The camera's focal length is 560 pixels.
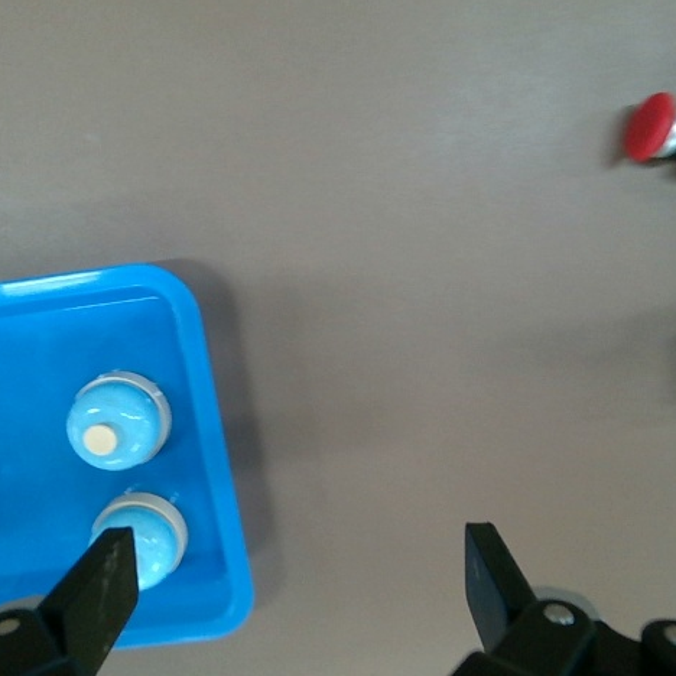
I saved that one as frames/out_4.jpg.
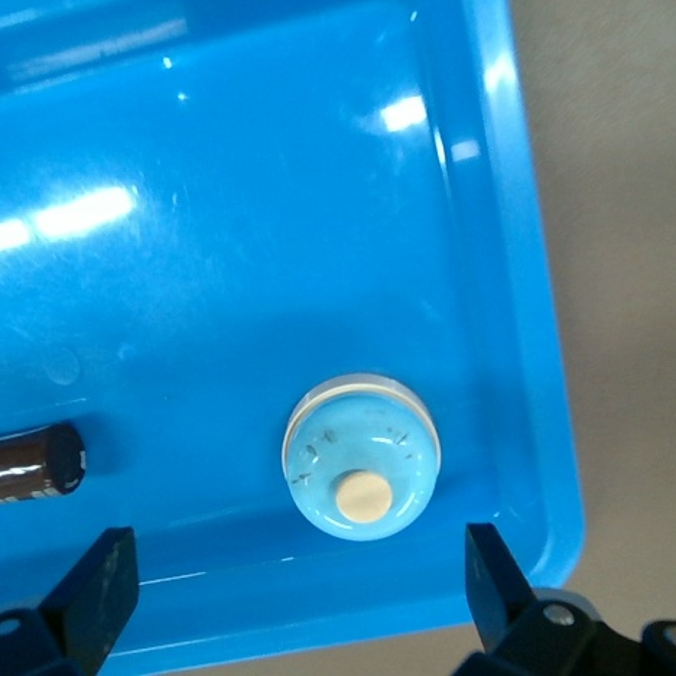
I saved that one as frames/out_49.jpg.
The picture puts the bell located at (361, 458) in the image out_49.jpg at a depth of 200 mm.
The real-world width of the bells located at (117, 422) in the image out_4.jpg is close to 62 mm.
